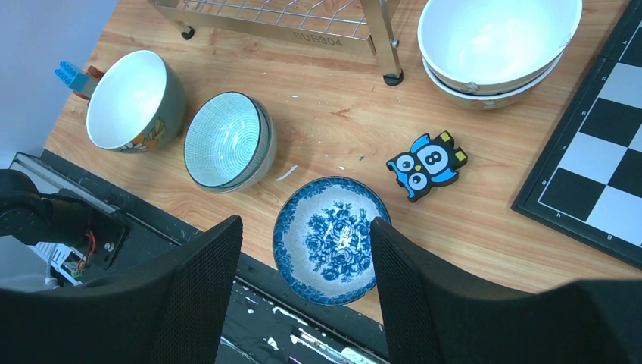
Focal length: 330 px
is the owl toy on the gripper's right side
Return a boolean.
true

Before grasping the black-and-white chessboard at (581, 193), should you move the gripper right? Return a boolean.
true

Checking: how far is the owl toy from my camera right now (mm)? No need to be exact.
around 325 mm

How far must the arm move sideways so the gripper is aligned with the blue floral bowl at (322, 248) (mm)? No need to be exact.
right 10 mm

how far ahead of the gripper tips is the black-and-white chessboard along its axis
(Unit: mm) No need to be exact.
around 84 mm

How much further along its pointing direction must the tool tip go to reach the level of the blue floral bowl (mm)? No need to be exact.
around 89 mm

